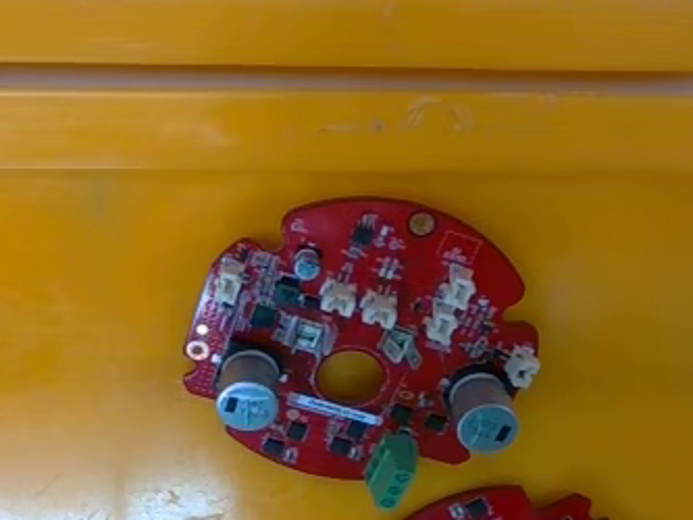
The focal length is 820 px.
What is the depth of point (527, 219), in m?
0.218
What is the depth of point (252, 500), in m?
0.247
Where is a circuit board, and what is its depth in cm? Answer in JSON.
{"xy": [421, 296], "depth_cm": 21.1}
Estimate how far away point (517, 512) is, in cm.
24.8
